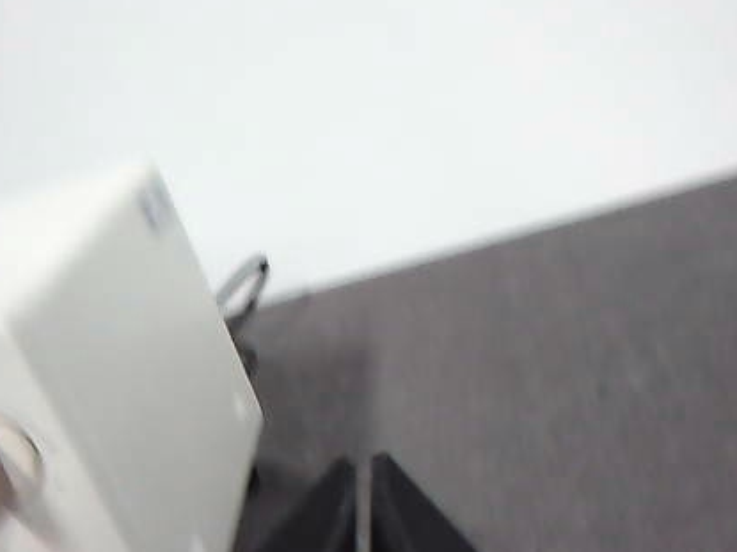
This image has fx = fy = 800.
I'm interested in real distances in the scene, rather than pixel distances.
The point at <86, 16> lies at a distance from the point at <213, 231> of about 212 millimeters.
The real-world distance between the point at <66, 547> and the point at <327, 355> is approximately 338 millimeters.
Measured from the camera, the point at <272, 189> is 733 millimeters away.
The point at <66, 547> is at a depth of 309 millimeters.
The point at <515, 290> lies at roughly 641 millimeters from the camera.
